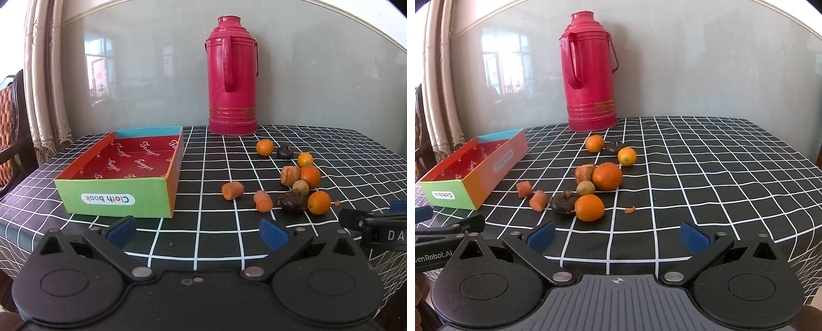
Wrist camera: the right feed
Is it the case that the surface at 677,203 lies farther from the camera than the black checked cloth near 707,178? No
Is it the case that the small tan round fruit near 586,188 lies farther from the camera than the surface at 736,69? No
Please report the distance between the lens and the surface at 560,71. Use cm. 57cm
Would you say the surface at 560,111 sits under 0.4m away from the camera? No
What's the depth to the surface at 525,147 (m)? 0.42m
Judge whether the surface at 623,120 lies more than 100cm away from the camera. No
